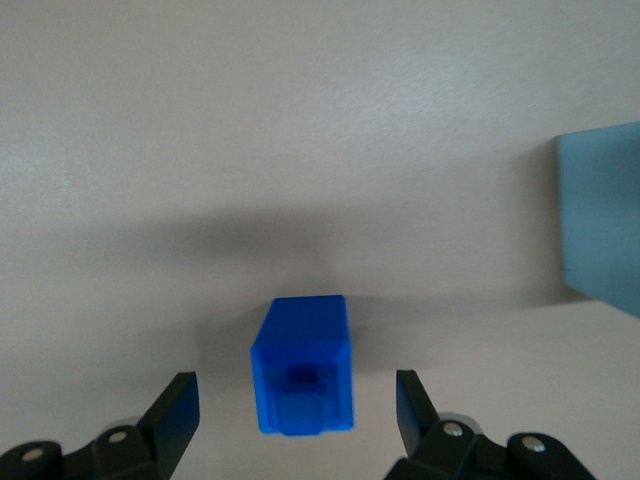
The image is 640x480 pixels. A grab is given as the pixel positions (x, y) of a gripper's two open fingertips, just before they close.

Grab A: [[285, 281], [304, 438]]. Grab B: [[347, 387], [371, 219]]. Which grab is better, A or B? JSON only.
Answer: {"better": "A", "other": "finger_hits_object"}

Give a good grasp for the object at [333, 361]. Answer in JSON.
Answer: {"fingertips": [[240, 367], [372, 360]]}

